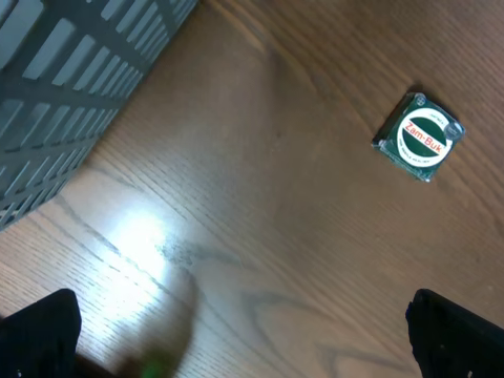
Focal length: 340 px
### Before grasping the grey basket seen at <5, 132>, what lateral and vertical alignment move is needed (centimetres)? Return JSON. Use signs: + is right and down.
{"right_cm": -10.2, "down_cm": -2.9}

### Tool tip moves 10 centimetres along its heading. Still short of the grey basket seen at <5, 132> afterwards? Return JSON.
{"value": false}

